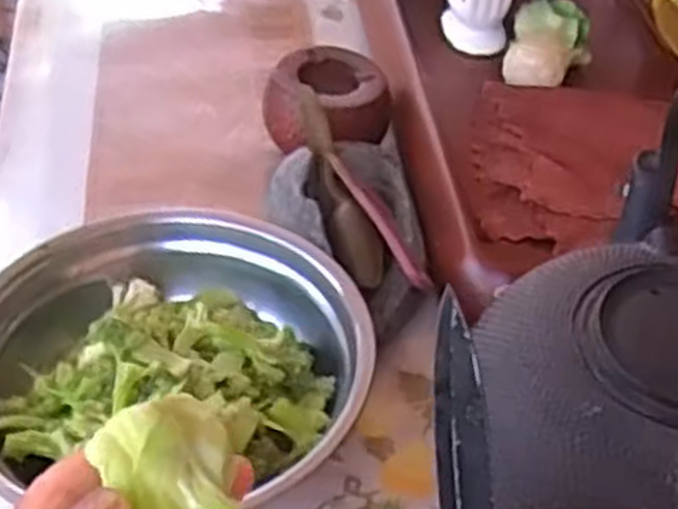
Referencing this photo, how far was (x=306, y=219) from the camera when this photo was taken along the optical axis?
538 millimetres

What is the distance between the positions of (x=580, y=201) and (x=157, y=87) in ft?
1.07

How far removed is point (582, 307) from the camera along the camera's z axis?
1.290ft

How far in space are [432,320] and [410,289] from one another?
3.1 centimetres

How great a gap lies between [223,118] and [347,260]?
206 mm

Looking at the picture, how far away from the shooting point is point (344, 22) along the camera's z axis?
783 millimetres

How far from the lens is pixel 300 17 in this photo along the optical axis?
0.79 m

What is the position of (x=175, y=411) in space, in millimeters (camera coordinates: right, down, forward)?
(-45, 43, 264)

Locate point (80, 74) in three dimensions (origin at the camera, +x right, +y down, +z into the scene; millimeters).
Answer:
(-187, -129, 726)

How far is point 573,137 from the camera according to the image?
22.97 inches

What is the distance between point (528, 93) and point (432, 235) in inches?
4.99

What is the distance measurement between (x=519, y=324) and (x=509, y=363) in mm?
23

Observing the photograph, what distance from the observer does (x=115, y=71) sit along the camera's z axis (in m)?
0.73

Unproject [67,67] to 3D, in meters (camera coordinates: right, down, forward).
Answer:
(-0.196, -0.134, 0.727)

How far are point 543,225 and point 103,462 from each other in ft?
1.12

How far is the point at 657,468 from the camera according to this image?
0.35 metres

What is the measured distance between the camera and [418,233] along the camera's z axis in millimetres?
570

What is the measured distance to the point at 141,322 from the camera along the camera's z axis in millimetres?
485
